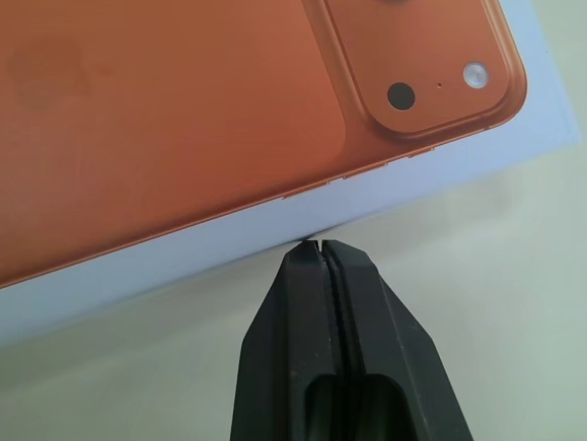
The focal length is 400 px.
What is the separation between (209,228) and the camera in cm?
8.7

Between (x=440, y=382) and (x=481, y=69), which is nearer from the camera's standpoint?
(x=440, y=382)

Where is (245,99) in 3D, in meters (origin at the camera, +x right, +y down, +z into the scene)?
(-0.012, -0.030, 0.099)

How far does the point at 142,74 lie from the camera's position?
9.5 cm

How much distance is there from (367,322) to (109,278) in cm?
5.4

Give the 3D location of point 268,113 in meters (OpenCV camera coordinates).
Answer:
(-0.006, -0.026, 0.099)

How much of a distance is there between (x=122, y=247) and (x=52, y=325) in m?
0.022

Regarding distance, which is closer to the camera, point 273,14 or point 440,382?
point 440,382

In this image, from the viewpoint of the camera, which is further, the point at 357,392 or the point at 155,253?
the point at 155,253

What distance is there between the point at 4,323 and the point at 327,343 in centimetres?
6.9

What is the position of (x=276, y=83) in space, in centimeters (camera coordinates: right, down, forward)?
(-0.4, -3.4, 9.9)

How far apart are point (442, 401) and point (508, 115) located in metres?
0.077

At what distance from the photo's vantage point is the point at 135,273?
0.084 meters

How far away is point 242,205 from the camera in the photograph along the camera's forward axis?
9.6cm

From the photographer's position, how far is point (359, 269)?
0.252 feet

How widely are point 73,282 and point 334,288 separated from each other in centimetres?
5.4

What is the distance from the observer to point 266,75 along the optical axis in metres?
0.099

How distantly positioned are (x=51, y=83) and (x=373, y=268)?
8.4 centimetres

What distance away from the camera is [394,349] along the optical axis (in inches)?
2.45

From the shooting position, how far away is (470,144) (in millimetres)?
100

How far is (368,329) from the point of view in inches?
2.56
